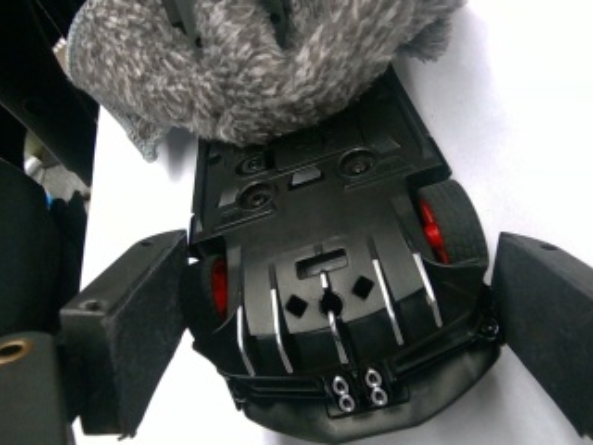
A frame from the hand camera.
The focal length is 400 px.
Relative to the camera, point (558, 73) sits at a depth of 0.140 m.
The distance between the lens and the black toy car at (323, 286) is 0.079 m.
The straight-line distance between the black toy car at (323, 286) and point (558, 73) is 0.124 m.
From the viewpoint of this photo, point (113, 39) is 0.126 m away.
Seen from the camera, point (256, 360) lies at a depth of 0.079 m.
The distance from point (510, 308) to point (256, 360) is 0.051 m.
